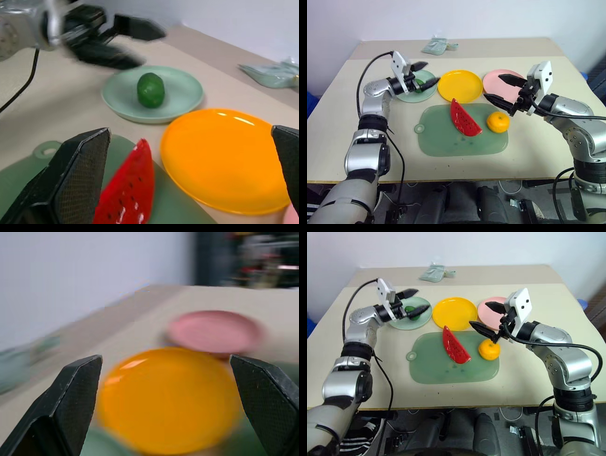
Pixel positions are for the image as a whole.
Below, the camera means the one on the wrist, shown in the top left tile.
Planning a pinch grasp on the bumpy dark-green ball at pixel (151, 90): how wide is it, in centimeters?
~5.0 centimeters

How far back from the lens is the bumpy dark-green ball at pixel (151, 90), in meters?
~0.415 meters

